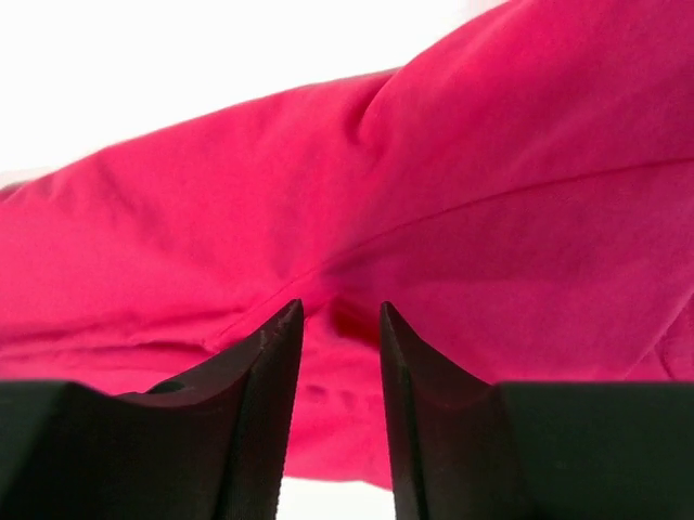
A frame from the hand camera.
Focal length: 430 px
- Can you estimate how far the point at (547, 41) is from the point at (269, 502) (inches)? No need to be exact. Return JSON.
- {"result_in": 5}
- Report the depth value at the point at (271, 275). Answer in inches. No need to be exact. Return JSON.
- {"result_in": 7}
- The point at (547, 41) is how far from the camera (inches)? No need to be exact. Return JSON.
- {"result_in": 4}
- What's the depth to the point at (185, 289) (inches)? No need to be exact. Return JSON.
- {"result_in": 7}
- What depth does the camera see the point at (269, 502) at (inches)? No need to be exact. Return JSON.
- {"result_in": 4}
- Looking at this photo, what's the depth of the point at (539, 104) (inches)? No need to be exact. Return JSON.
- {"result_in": 5}
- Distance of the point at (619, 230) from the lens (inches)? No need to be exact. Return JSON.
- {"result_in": 5}
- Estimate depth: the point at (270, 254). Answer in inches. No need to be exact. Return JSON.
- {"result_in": 7}
